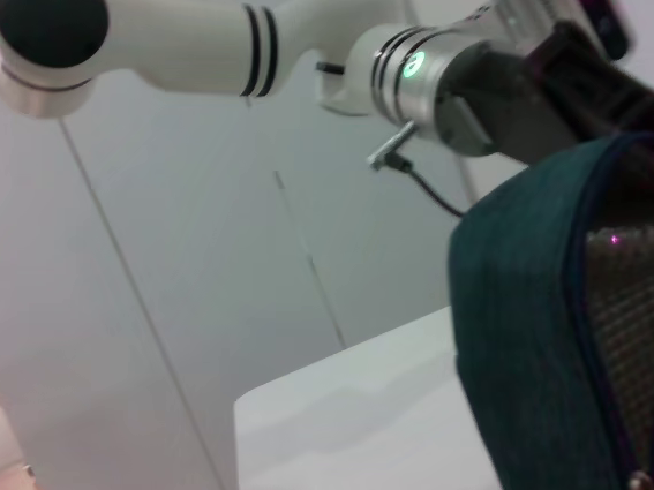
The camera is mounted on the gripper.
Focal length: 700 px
Q1. Tell me the distance from the camera to point (50, 336). In centimeters, please. A rough figure will do. Digits only.
A1. 148

Q2. Tell me the distance from the camera to point (168, 344). In centimeters, please. A rough figure will do. Digits only.
A2. 150

Q3. Tell me the distance from the camera to point (352, 296). In centimeters, please. A rough figure will do. Digits only.
A3. 153

